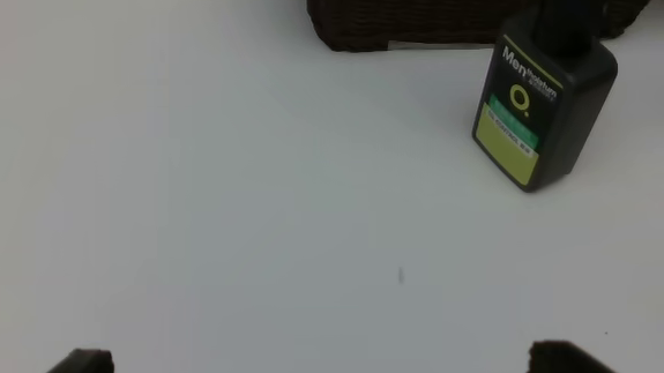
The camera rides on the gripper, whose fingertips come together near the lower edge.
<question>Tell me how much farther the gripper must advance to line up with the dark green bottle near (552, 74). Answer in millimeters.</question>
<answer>258 millimeters</answer>
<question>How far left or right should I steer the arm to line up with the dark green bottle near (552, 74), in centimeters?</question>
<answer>right 12.9 centimeters</answer>
